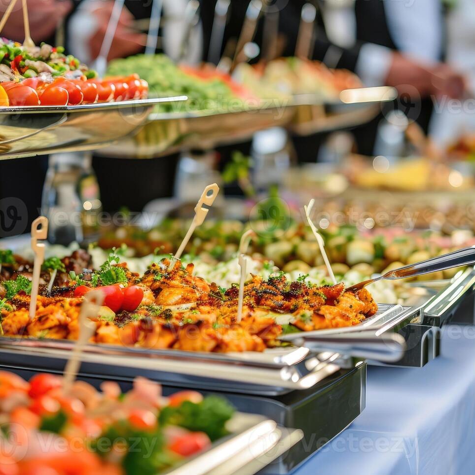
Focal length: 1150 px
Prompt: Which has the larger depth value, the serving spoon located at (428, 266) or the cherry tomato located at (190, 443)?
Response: serving spoon

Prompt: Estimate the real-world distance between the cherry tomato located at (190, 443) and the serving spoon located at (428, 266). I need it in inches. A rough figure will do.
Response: 15

